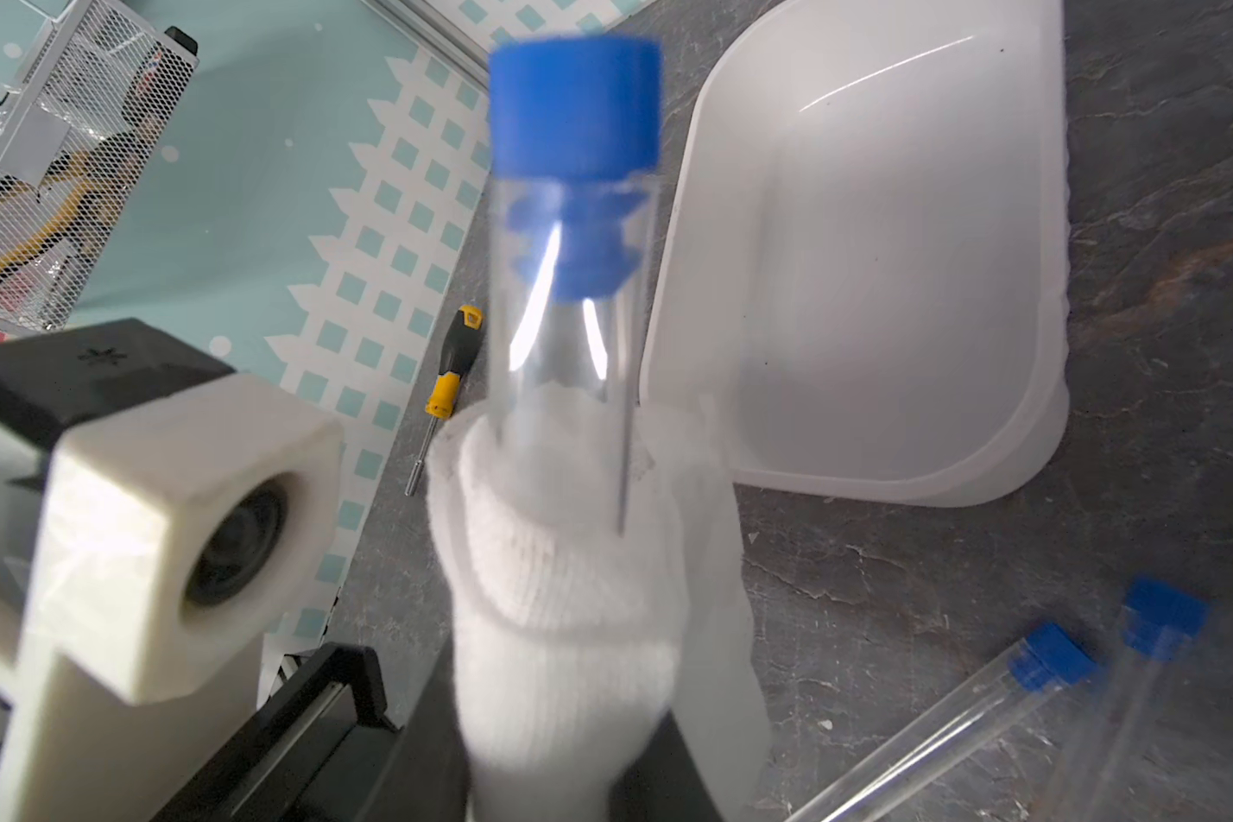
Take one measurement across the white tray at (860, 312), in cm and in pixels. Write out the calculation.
True size ≈ 17.0 cm
Opposite edges: (674, 203), (1065, 203)
Size in pixels = 1065 - 674 = 391 px
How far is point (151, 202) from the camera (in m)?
0.59
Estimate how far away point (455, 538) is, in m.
0.07
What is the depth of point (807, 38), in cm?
32.5
